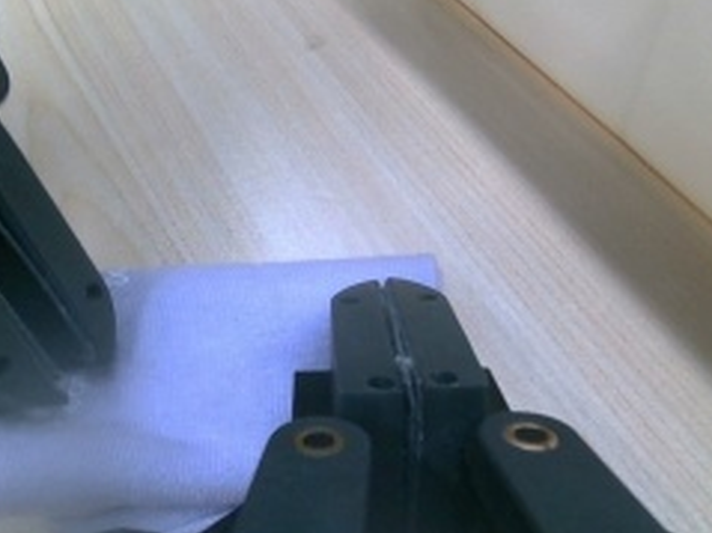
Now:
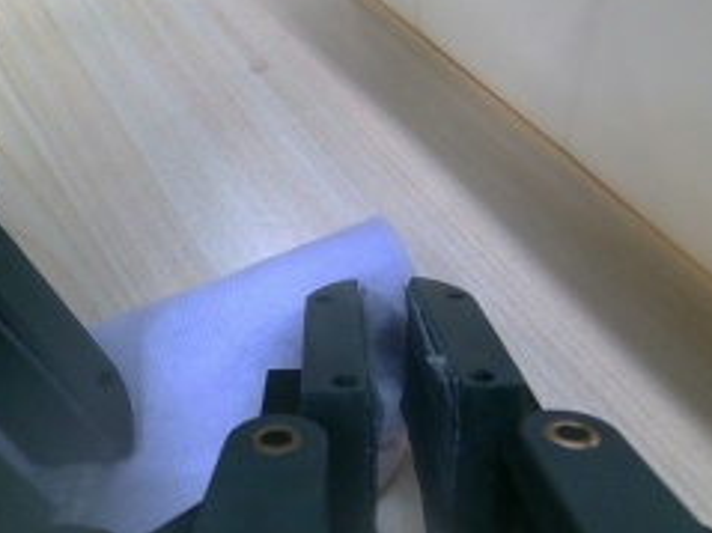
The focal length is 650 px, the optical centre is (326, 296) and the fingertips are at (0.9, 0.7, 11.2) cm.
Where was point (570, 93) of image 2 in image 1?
[631, 84]
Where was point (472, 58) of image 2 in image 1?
[530, 42]
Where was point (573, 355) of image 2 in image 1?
[621, 340]
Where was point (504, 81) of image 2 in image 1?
[563, 68]
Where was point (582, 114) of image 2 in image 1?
[642, 103]
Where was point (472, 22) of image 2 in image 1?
[533, 6]
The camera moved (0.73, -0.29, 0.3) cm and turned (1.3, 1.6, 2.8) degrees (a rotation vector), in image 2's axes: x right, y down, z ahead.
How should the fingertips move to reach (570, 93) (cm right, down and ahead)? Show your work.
Same point in image 1: (631, 84)
Lens distortion: small
Corrected for the turn = (631, 84) rotated by (-1.3, -1.6, -2.8) degrees = (597, 89)
Parallax in x = 597 - 570 = 27 px
Pixels from centre = 597 - 326 = 271 px
Depth = (focal length * move right - pixels from centre * move ahead) / parallax = (650 * 0.73 - 271 * 0.3) / 27 = (474.5 - 81.3) / 27 = 393.2 / 27 = 14.6 cm
Right of the camera = (x - centre x) * depth / focal length = (570 - 326) * 14.6 / 650 = 5.5 cm
Down from the camera = (y - centre y) * depth / focal length = (93 - 296) * 14.6 / 650 = -4.6 cm
Offset = (right, down, depth) - fingertips = (5.5, -4.6, 14.6) - (0.9, 0.7, 11.2) = (4.6, -5.3, 3.4) cm
Is that point where the fingertips would close? no
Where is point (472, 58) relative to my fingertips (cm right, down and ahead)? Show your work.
Same point in image 1: (530, 42)
Lens distortion: small
Corrected for the turn = (530, 42) rotated by (-1.3, -1.6, -2.8) degrees = (497, 52)
Parallax in x = 497 - 472 = 25 px
Pixels from centre = 497 - 326 = 171 px
Depth = (focal length * move right - pixels from centre * move ahead) / parallax = (650 * 0.73 - 171 * 0.3) / 25 = (474.5 - 51.3) / 25 = 423.2 / 25 = 16.9 cm
Right of the camera = (x - centre x) * depth / focal length = (472 - 326) * 16.9 / 650 = 3.8 cm
Down from the camera = (y - centre y) * depth / focal length = (58 - 296) * 16.9 / 650 = -6.2 cm
Offset = (right, down, depth) - fingertips = (3.8, -6.2, 16.9) - (0.9, 0.7, 11.2) = (2.9, -6.9, 5.7) cm
Is that point where the fingertips would close? no
